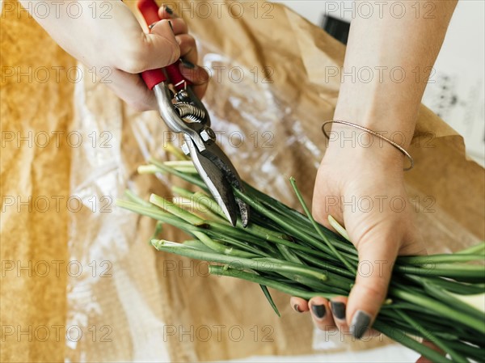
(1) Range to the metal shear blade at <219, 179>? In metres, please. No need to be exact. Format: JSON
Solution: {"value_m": 0.53}
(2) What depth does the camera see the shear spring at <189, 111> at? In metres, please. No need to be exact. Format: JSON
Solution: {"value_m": 0.55}
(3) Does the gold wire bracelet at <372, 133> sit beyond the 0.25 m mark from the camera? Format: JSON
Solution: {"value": true}
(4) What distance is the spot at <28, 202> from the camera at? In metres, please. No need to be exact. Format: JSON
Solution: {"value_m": 0.64}
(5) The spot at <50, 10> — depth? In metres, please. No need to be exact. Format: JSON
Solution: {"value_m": 0.54}
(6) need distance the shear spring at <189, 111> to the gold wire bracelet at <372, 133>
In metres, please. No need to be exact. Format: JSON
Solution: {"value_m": 0.13}
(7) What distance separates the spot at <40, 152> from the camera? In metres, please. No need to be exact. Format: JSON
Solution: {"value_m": 0.67}
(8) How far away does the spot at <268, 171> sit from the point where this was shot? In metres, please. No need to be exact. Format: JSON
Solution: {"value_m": 0.68}
